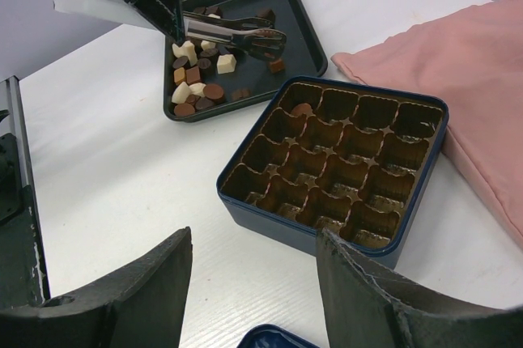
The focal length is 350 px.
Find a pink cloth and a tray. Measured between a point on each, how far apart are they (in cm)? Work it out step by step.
Pink cloth: pixel (504, 58), depth ≈ 37.7 cm
Tray: pixel (328, 167), depth ≈ 35.5 cm
Gap across the image ≈ 23.1 cm
Depth gap = 37.7 - 35.5 = 2.2 cm
Distance = sqrt(gap across the image^2 + depth gap^2) = sqrt(23.1^2 + 2.2^2) = 23.2 cm
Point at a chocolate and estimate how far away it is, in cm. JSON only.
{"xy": [193, 72], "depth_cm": 54.5}
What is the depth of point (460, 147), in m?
0.349
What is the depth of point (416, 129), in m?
0.363
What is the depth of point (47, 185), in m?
0.511
